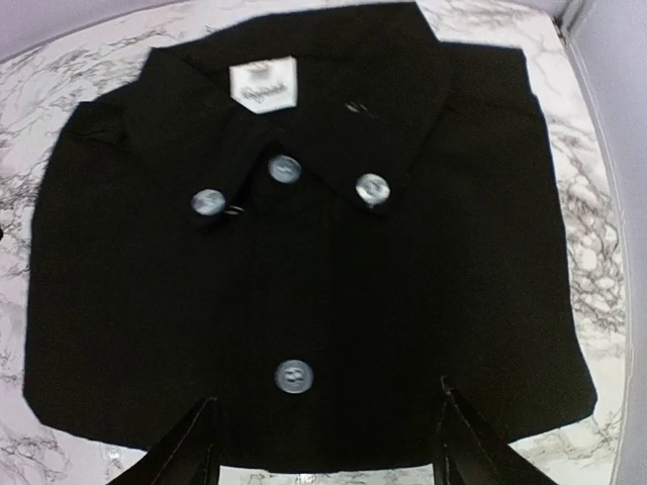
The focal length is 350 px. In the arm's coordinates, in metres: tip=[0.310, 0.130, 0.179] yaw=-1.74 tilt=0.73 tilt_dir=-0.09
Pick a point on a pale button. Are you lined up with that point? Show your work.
Pale button: at (207, 202)
Spot straight below the gripper: (334, 366)
Gap right in the image ~ -0.043 m
Gap up in the image ~ 0.074 m
Image right, in the arm's axes = (cos(yaw), sin(yaw)) = (cos(-1.74), sin(-1.74)) = (-0.168, -0.986)
Image up, in the arm's axes = (-sin(yaw), cos(yaw)) = (0.986, -0.168)
Move = gap right * image right + gap up * image up = -0.043 * (-0.168, -0.986) + 0.074 * (0.986, -0.168) = (0.080, 0.030) m
Goal = tip + move = (0.310, 0.130) + (0.080, 0.030) = (0.390, 0.160) m
Distance to move = sqrt(0.080**2 + 0.030**2) = 0.085 m
Lined up (within 0.02 m)? 0.085 >= 0.02, so no
